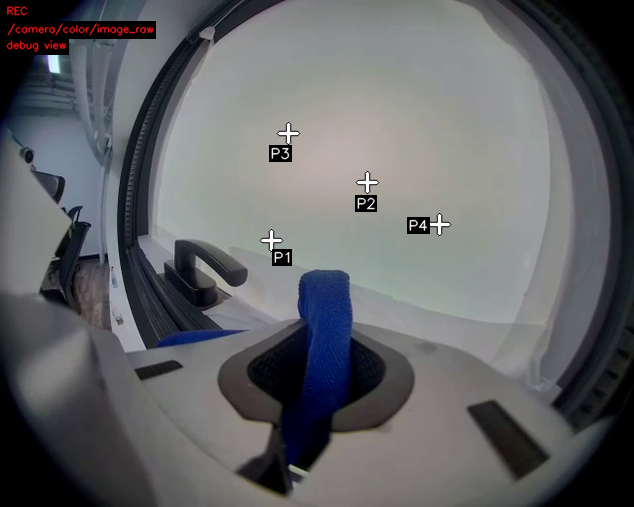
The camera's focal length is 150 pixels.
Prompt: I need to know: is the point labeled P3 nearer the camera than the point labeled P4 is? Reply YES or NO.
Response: NO

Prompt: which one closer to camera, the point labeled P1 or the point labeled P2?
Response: Between the point labeled P2 and the point labeled P1, the nearer to the camera turns out to be the point labeled P2.

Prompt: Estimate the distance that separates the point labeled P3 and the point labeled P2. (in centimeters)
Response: A straight line from the point labeled P3 to the point labeled P2 would be 8.3 centimeters long.

